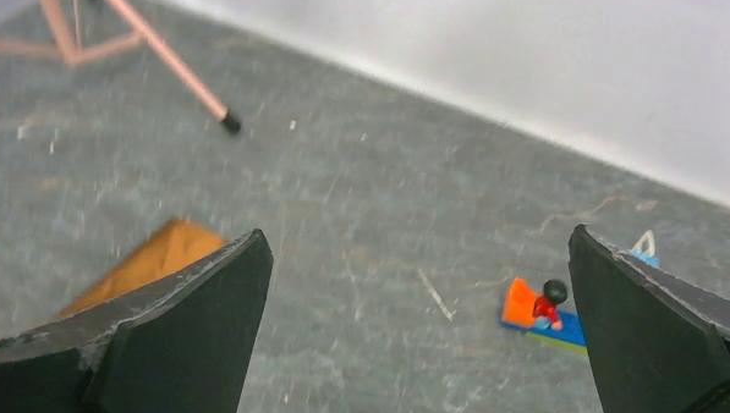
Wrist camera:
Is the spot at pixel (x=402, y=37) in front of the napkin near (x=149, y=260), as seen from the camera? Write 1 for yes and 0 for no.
0
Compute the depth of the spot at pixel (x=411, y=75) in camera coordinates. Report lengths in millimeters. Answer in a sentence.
In this image, the depth of the spot at pixel (x=411, y=75) is roughly 802 millimeters.
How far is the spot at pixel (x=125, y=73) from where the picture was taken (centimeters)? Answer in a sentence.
The spot at pixel (x=125, y=73) appears at a camera distance of 76.9 centimeters.
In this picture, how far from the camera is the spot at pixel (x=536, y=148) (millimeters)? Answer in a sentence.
Seen from the camera, the spot at pixel (x=536, y=148) lies at a depth of 744 millimeters.
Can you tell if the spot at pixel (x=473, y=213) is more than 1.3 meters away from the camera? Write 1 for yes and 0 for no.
0
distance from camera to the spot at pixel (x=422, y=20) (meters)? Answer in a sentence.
The spot at pixel (x=422, y=20) has a depth from the camera of 0.733 meters.
